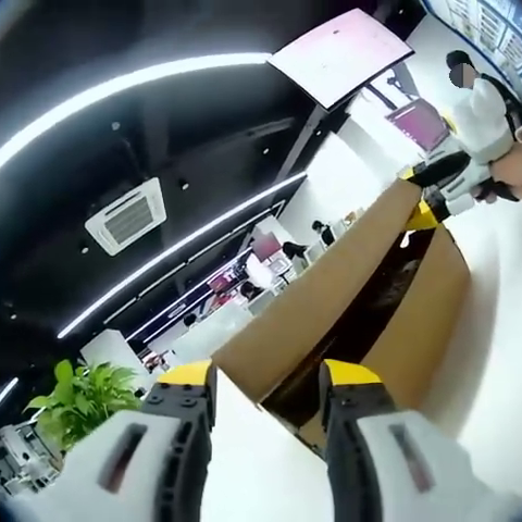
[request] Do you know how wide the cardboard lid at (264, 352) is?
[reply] 1.4in
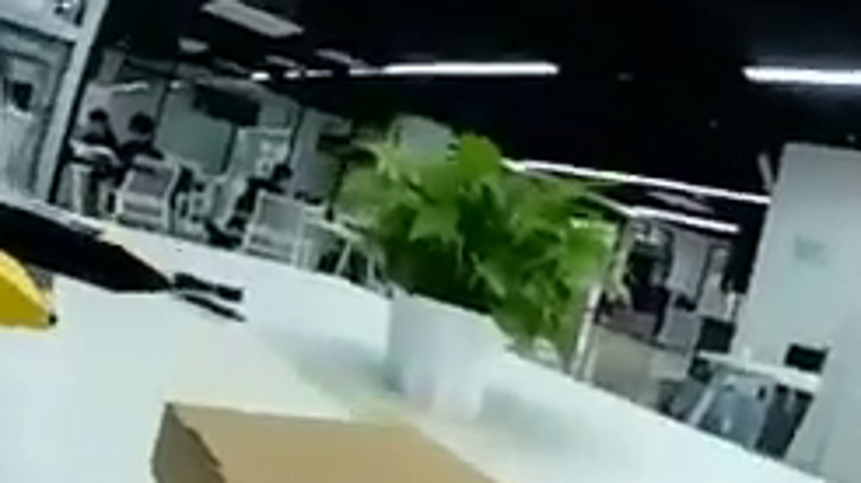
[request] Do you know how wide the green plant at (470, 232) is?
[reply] 7.2in
